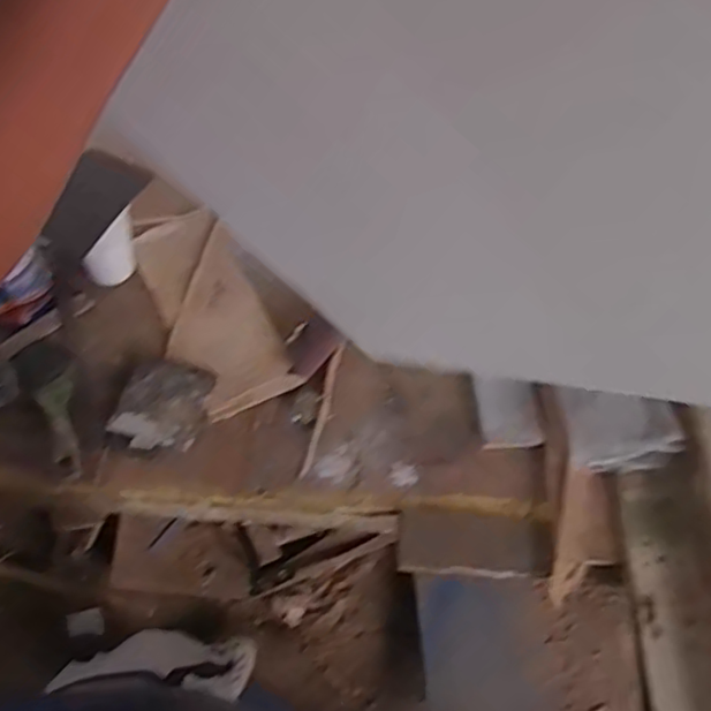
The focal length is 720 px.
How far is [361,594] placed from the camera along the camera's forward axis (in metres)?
1.499

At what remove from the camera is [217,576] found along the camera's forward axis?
1.451m

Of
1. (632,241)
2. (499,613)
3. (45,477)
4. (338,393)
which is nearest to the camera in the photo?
(632,241)

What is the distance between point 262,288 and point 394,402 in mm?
226

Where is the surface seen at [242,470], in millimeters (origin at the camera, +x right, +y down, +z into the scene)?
(-128, 130, 803)

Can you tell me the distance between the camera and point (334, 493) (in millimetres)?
801

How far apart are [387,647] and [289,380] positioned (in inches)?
33.59

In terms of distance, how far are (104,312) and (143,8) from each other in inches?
26.92

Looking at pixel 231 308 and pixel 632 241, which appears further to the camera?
pixel 231 308

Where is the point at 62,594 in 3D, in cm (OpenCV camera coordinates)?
(-59.7, 48.7, 142.2)

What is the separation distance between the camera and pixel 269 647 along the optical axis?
1435 mm

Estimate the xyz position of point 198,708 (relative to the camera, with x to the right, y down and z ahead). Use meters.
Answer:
(-0.096, 0.217, 0.431)

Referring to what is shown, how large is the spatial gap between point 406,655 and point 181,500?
2.778 feet

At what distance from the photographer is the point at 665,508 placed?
0.789 m

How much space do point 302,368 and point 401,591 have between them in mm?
821

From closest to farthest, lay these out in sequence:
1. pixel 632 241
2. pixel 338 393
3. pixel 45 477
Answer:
pixel 632 241, pixel 45 477, pixel 338 393

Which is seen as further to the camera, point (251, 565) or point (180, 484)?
point (251, 565)

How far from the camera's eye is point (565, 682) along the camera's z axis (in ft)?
4.846

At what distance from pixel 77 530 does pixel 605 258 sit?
125.7 centimetres

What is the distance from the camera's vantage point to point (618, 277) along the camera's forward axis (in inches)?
19.29

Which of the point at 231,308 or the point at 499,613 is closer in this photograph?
the point at 231,308

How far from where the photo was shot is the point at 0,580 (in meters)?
1.407

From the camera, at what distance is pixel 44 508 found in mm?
1412
